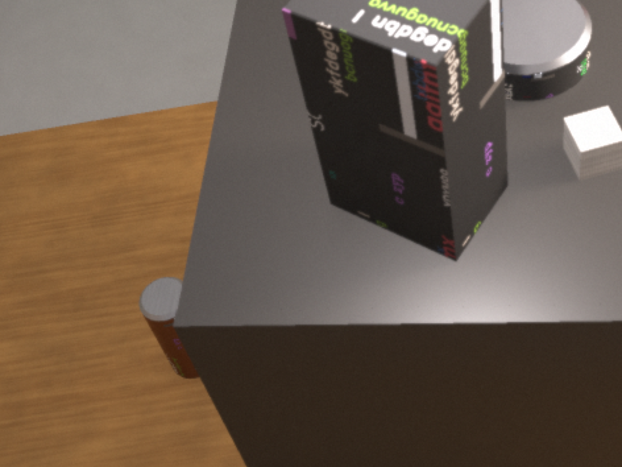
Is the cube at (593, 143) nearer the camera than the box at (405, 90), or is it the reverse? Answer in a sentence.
Depth-wise, of the cube at (593, 143) and the box at (405, 90), the nearer is the box.
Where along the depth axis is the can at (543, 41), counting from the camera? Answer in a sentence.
In this image, the depth of the can at (543, 41) is roughly 676 millimeters.
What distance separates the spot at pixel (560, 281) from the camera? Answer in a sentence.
By my estimate, the spot at pixel (560, 281) is 612 millimeters from the camera.
